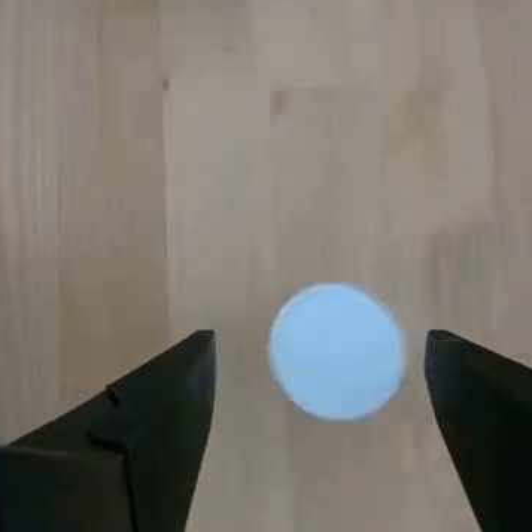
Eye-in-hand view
<question>Let's figure out how wide the small white cylindrical pill bottle is.
A. 0.3 inches
B. 1.5 inches
C. 0.8 inches
D. 0.5 inches</question>
<answer>B</answer>
<question>Depth to the small white cylindrical pill bottle, please.
A. 10.3 inches
B. 5.1 inches</question>
<answer>B</answer>
